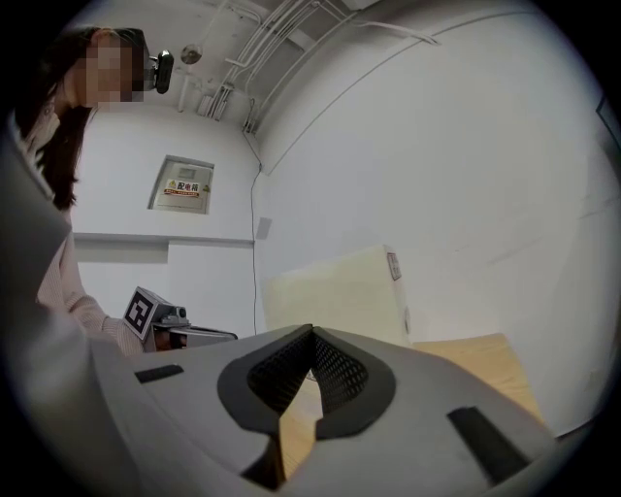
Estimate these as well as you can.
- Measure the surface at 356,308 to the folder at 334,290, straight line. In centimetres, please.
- roughly 3.1 cm
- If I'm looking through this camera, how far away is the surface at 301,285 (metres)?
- roughly 0.191 m
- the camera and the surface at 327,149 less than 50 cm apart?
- no
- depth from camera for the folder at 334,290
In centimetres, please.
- roughly 15.8 cm
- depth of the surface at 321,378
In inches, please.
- roughly 3.4 in
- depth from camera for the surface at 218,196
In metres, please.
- roughly 1.002 m
